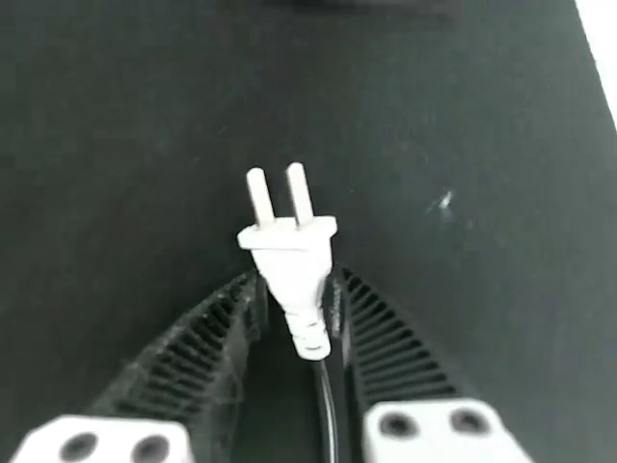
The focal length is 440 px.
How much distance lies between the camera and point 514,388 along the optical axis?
0.173 meters

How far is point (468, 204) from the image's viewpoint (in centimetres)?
17.2

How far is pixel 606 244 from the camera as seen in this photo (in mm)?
199

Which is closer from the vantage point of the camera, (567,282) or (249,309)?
(249,309)

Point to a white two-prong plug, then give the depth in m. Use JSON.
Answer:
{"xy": [286, 241], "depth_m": 0.112}

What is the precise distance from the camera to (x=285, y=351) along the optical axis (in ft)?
0.499

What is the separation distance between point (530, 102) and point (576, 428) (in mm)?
139

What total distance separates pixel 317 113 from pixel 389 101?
0.028 meters

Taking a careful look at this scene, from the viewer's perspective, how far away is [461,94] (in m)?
0.175

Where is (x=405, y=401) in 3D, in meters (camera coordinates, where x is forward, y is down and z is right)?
(0.084, 0.034, 0.020)

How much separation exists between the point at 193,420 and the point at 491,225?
139mm

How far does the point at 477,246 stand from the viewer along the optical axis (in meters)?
0.172

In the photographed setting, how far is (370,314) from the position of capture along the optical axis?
104 mm

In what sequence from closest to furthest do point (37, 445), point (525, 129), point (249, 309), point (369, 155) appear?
point (37, 445) → point (249, 309) → point (369, 155) → point (525, 129)

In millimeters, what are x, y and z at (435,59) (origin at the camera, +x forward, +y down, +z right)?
(171, -64, 51)

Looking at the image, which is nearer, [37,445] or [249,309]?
[37,445]

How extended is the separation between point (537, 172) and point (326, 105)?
9.7cm

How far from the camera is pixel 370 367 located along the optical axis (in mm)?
91
